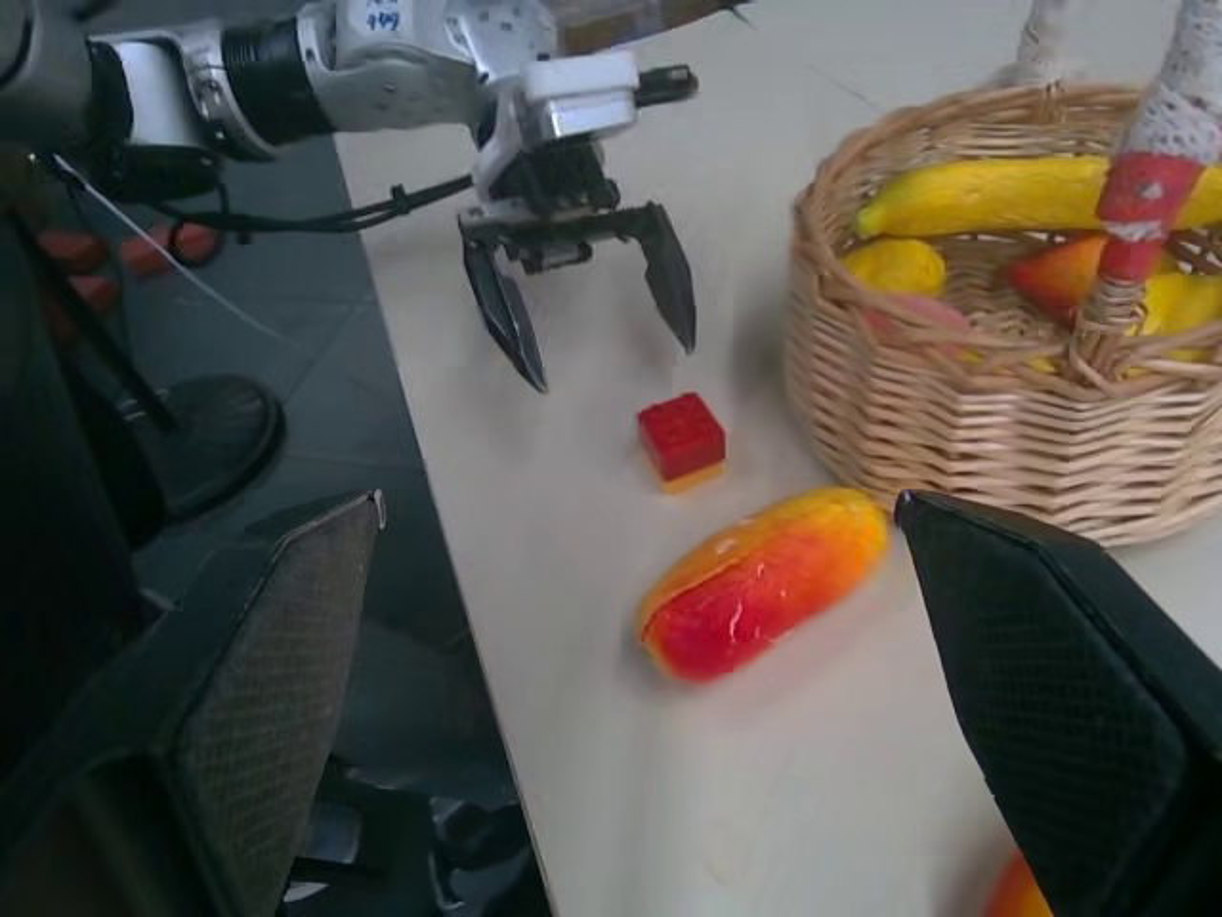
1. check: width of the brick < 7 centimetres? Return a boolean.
true
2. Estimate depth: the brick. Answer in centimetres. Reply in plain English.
Looks like 32.6 centimetres.
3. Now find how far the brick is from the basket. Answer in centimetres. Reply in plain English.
About 12.0 centimetres, straight-line.
